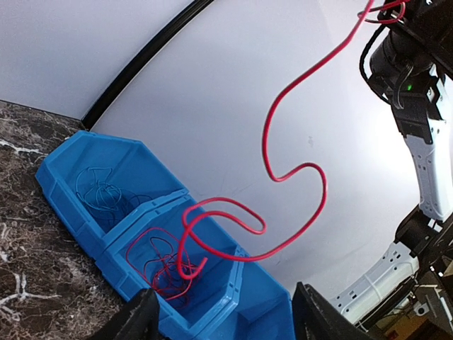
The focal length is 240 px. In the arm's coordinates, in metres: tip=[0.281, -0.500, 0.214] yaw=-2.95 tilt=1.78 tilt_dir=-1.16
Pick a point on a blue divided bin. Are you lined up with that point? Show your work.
Blue divided bin: at (90, 162)
Going straight down, the gripper lands: below the picture
Error right in the picture ≈ -0.187 m
Error up in the picture ≈ 0.276 m
Picture right, in the arm's axes = (cos(yaw), sin(yaw)) = (cos(-2.95), sin(-2.95)) = (-0.982, -0.190)
Picture up, in the arm's axes = (-sin(yaw), cos(yaw)) = (0.190, -0.982)
Move = error right × picture right + error up × picture up = -0.187 × (-0.982, -0.190) + 0.276 × (0.190, -0.982) = (0.236, -0.236) m
New position = tip + move = (0.281, -0.500) + (0.236, -0.236) = (0.517, -0.736) m
Length of the move = √(0.236² + (-0.236)²) = 0.334 m
Lined up (within 0.02 m)? 0.334 ≥ 0.02, so no
